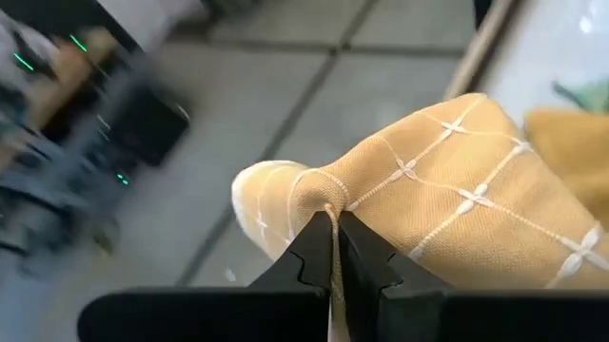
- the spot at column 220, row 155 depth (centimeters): 235
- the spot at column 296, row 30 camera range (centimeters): 270
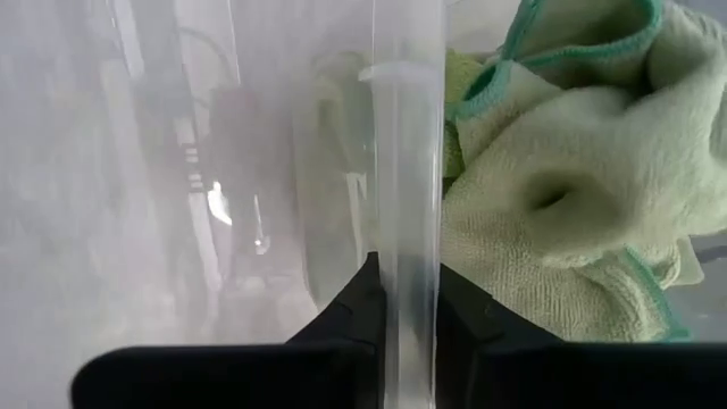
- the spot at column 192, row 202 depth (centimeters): 22
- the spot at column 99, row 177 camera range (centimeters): 21
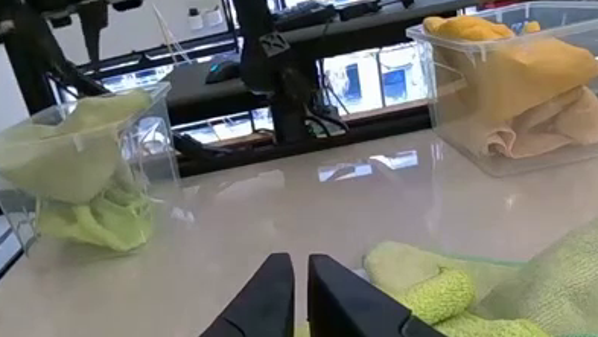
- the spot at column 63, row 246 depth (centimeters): 58
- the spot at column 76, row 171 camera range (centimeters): 50
